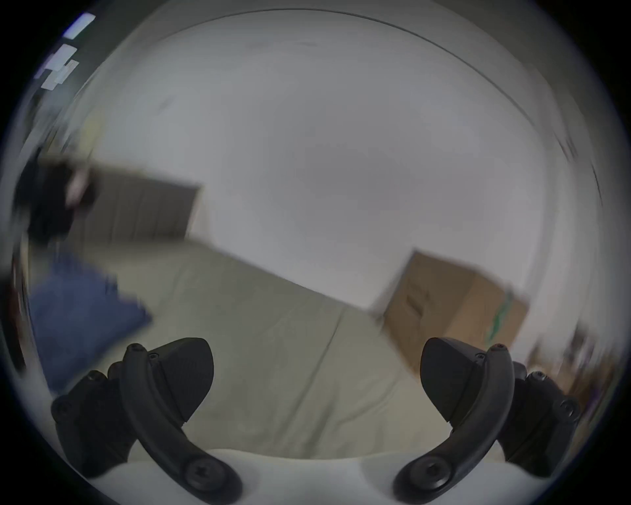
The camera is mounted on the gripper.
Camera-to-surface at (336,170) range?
106 cm from the camera.
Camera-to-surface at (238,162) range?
110 cm from the camera.
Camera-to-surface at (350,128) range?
101 cm from the camera.
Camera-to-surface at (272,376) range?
41 cm from the camera.
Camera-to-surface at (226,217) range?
116 cm from the camera.
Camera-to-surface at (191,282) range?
71 cm from the camera.
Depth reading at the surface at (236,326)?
Close to 56 cm.
